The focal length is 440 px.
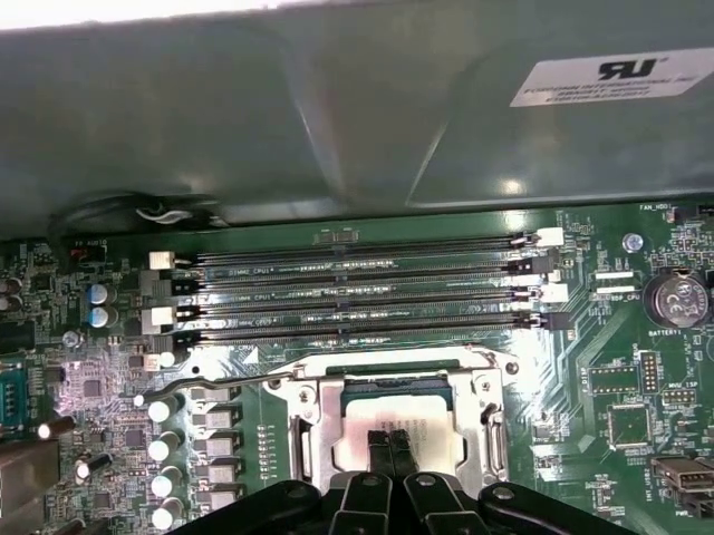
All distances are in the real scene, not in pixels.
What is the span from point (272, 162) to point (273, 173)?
10 millimetres

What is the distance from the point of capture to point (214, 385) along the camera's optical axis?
0.173 meters

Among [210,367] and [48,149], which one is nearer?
[48,149]

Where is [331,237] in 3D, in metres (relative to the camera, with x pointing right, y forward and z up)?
(-0.010, 0.177, 0.014)

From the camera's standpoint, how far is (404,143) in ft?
0.328

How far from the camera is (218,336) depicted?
0.176 m

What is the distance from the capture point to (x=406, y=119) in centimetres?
8.6

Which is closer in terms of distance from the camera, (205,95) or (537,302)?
(205,95)

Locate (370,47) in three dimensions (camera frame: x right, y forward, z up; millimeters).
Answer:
(2, 61, 31)

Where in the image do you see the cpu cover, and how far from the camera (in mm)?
[312,436], 169 mm

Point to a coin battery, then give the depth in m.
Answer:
[678,299], 0.169 m

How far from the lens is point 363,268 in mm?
176

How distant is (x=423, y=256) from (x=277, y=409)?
84mm

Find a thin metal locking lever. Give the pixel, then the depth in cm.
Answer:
[224,386], 17.2 cm

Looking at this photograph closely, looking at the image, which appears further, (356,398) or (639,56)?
(356,398)

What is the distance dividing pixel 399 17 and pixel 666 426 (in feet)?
0.629

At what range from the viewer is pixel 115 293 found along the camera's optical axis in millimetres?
179

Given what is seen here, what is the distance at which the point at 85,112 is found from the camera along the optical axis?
0.078 metres

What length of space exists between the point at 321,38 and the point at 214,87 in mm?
23

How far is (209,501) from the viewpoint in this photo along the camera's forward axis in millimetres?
174
